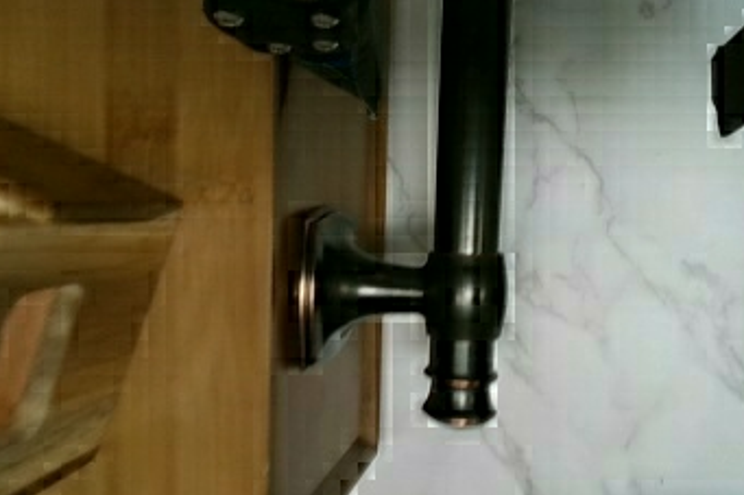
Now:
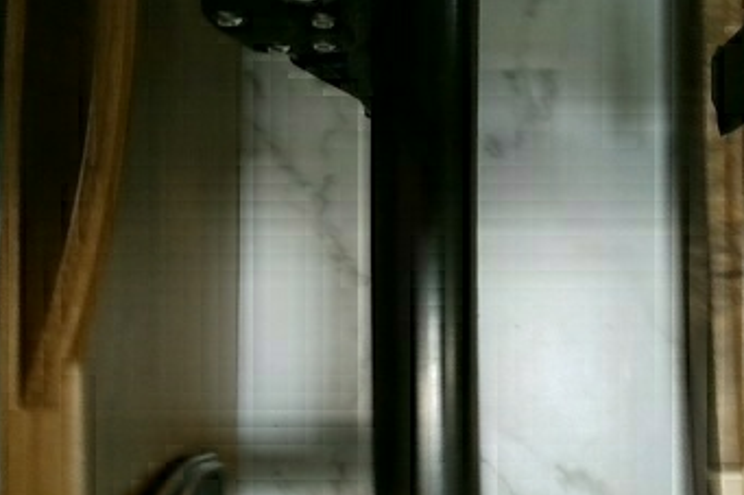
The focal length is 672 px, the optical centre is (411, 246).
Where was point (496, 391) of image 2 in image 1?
[638, 204]
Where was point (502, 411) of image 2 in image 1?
[642, 219]
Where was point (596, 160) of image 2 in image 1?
[733, 23]
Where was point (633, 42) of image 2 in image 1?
out of view
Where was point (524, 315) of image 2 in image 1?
[664, 147]
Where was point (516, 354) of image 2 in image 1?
[655, 177]
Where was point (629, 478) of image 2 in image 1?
[740, 273]
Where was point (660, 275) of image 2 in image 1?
out of view
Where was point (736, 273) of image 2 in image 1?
out of view
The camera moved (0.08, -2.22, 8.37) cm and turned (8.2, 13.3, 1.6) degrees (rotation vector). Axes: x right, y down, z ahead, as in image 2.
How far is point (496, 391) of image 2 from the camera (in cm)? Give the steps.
Match in image 1: (638, 204)
Lens distortion: small
Corrected for the turn = (638, 204) rotated by (-8.2, -13.3, -1.6) degrees = (474, 297)
Shift in y = 297 - 391 = -94 px
Pixels from centre = 297 - 246 = 51 px
Depth = (focal length * move down - pixels from centre * move ahead) / shift = (672 * (-2.22) - 51 * 8.37) / (-94) = (-1491.84 - 426.87) / (-94) = -1918.71 / (-94) = 20.4 cm
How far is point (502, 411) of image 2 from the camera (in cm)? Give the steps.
Match in image 1: (642, 219)
Lens distortion: small
Corrected for the turn = (642, 219) rotated by (-8.2, -13.3, -1.6) degrees = (479, 311)
Shift in y = 311 - 411 = -100 px
Pixels from centre = 311 - 246 = 65 px
Depth = (focal length * move down - pixels from centre * move ahead) / shift = (672 * (-2.22) - 65 * 8.37) / (-100) = (-1491.84 - 544.05) / (-100) = -2035.89 / (-100) = 20.4 cm
